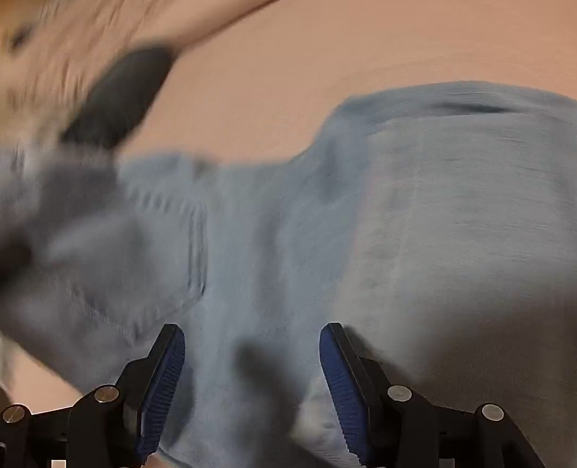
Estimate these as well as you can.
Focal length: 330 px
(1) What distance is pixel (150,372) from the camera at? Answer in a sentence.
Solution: From the viewpoint of this photo, pixel (150,372) is 7.9cm away.
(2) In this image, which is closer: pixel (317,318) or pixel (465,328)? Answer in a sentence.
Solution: Comparing pixel (317,318) and pixel (465,328), the smaller distance from the camera belongs to pixel (465,328).
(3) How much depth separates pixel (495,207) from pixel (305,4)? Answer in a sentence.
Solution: From the camera, pixel (305,4) is more distant than pixel (495,207) by 18.0cm.
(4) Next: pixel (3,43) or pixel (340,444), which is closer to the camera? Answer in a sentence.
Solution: Between pixel (340,444) and pixel (3,43), the nearer to the camera turns out to be pixel (340,444).
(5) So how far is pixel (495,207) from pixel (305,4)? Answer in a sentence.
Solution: A string stretched from pixel (495,207) to pixel (305,4) would measure 29.9cm.
